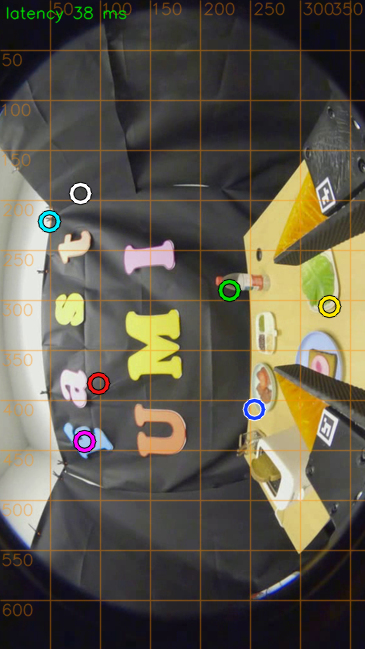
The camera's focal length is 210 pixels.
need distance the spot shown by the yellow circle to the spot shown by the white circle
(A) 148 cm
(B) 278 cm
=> A
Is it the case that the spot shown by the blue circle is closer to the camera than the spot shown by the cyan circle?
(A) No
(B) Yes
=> B
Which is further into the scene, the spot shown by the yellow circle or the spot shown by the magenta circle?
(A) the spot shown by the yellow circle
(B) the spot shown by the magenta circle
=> B
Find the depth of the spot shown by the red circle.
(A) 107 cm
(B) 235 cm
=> A
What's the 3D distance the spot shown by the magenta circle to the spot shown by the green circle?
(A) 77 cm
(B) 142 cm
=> B
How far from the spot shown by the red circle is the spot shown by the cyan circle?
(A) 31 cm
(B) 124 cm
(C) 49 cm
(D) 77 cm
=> B
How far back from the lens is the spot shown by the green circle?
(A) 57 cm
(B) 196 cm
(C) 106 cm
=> C
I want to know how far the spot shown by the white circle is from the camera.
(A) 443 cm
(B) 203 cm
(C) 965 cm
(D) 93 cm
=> D
